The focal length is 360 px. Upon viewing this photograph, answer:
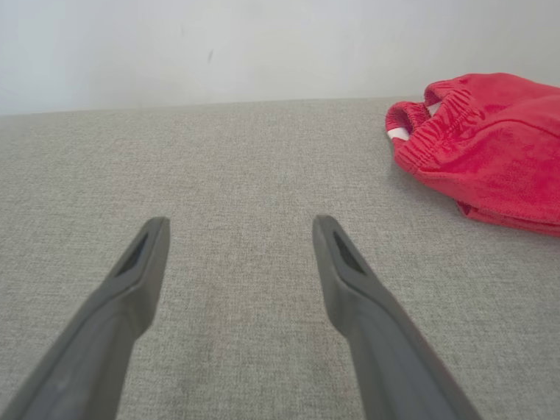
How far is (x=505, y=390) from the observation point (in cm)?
14.0

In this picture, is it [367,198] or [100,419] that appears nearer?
[100,419]

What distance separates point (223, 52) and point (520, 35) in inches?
14.29

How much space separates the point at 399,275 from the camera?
175 millimetres

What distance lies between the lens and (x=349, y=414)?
13.5 centimetres

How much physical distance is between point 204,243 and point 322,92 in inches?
14.29

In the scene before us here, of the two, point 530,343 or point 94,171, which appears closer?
point 530,343

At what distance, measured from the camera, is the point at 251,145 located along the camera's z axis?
0.266 metres

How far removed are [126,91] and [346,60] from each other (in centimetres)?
30.8

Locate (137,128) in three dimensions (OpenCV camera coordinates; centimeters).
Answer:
(-12.4, -7.1, 30.3)

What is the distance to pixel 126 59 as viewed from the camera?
1.521 feet

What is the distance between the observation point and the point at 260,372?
14.5 cm

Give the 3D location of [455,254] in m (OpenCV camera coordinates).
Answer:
(0.085, 0.022, 0.184)

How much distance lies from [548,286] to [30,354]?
23.0 cm

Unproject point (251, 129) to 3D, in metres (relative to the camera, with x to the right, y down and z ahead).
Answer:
(-0.024, -0.066, 0.291)

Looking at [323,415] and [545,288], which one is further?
[545,288]

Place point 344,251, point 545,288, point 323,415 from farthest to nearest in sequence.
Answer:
point 545,288, point 323,415, point 344,251

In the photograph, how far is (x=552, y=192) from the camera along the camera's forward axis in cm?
17.5

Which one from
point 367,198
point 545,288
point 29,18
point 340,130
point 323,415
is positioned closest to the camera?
point 323,415

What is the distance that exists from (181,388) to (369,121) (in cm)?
23.6

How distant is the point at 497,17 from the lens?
42.3 cm

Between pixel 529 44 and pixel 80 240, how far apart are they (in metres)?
0.528

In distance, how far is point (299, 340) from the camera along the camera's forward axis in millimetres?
153
